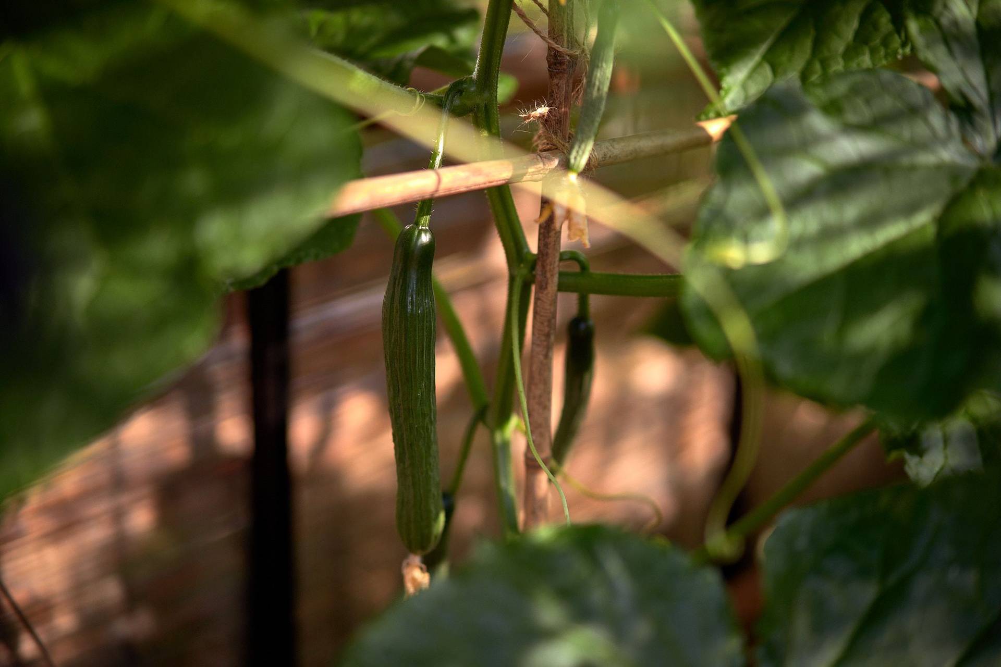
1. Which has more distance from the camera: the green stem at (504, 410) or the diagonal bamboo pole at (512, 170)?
The green stem.
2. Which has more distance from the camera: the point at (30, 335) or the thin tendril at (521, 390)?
The thin tendril at (521, 390).
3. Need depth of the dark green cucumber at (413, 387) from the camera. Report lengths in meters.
0.643 meters.
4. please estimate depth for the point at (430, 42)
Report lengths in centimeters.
82.2 centimeters.
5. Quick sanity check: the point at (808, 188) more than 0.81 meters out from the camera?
Nope.
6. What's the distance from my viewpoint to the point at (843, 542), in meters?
0.589 meters.
